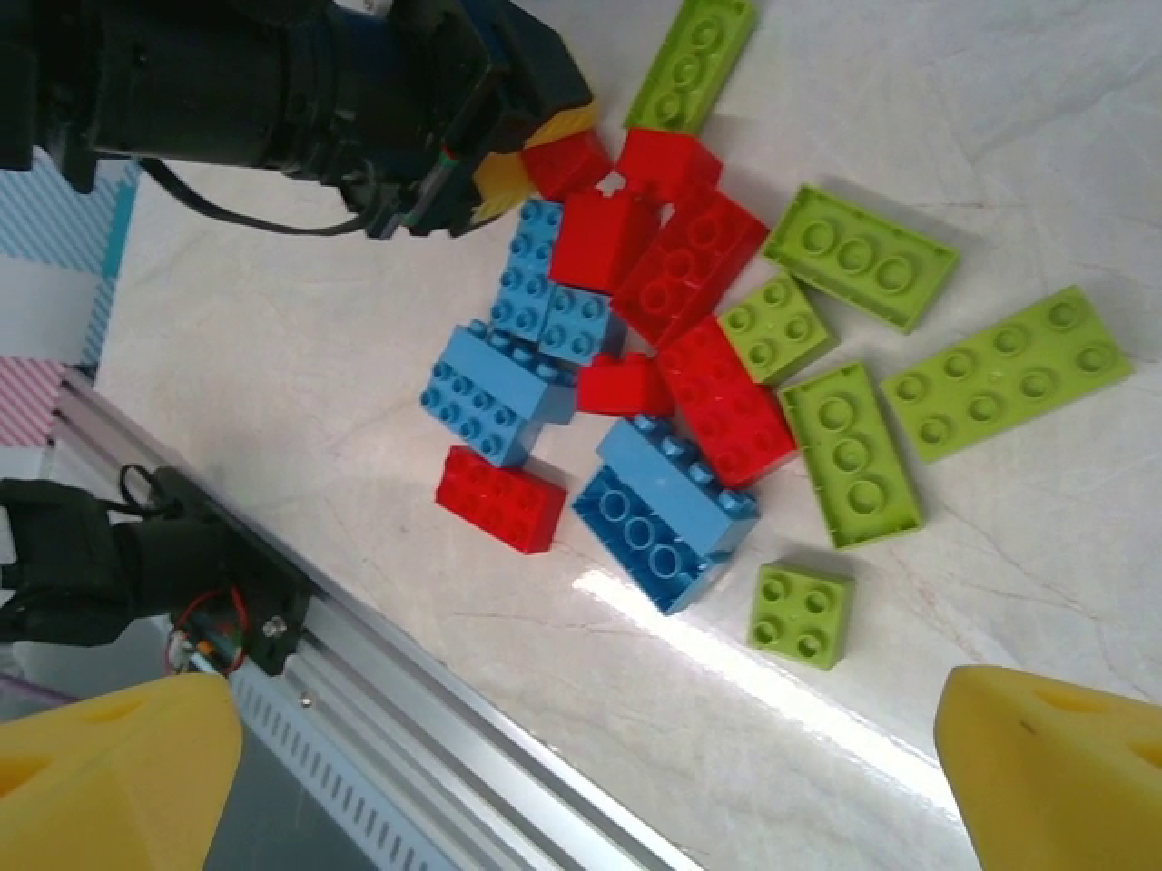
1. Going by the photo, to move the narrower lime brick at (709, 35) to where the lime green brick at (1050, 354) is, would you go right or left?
right
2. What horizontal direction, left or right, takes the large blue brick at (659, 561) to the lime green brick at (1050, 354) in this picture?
right
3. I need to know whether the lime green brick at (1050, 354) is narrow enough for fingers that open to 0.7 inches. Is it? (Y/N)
N
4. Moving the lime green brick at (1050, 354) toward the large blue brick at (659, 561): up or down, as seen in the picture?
down
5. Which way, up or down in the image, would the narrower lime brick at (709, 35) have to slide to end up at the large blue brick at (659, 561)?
down
